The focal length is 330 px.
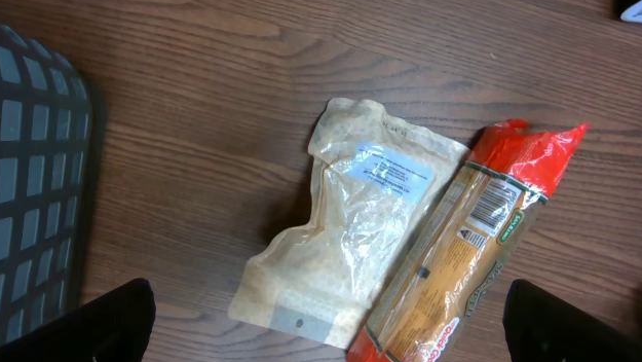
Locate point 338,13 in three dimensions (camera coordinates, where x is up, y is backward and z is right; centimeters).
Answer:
(15.2, -30.3, 1.6)

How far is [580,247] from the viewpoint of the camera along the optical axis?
1.095 ft

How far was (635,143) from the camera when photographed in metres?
0.323

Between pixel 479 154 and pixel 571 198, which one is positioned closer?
pixel 479 154

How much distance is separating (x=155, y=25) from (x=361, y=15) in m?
0.187

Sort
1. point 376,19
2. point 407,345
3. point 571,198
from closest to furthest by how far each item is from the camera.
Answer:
point 407,345, point 376,19, point 571,198

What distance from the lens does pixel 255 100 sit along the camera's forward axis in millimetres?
310

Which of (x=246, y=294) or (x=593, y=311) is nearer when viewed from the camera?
(x=246, y=294)

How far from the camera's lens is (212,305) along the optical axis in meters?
0.332

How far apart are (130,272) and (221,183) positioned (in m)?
0.126

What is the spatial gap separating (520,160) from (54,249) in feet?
1.221

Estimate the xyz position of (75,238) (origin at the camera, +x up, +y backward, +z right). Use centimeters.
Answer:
(-5.0, -29.1, -21.5)

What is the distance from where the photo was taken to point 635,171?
0.326 meters

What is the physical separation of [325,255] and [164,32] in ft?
0.806

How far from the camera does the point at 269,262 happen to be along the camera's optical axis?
10.85 inches

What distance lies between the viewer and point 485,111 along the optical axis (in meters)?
0.316

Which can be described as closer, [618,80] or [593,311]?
[618,80]

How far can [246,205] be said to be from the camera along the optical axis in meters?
0.321

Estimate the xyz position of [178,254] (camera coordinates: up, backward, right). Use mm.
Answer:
(-72, -325, -139)

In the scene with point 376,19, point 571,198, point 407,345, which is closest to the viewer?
point 407,345

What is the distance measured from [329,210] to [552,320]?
0.212 m

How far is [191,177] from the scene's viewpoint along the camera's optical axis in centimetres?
31.7

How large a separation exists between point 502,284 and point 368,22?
29.0cm
